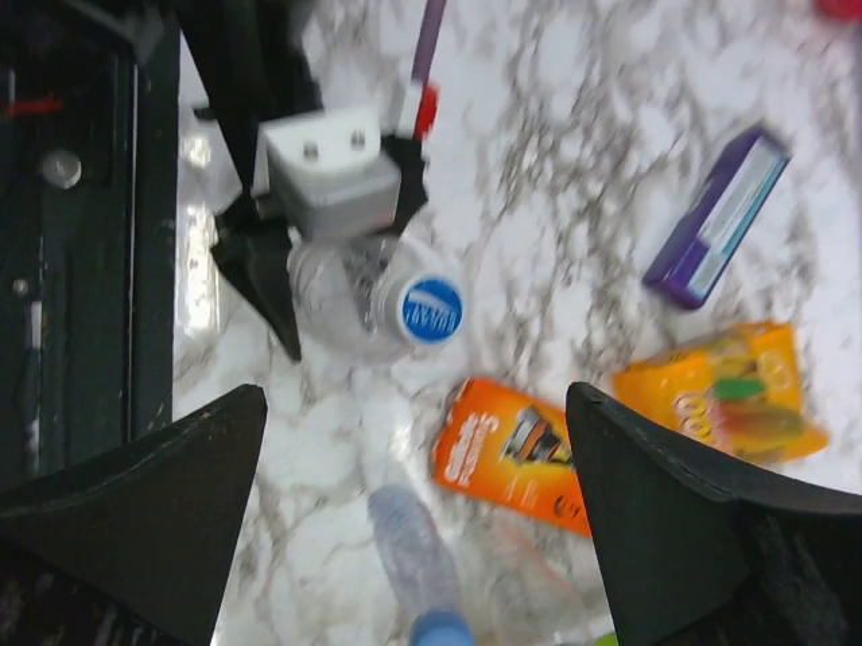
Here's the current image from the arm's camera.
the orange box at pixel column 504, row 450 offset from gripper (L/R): Right: 6.9 cm.
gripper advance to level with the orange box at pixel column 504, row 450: 13.7 cm.
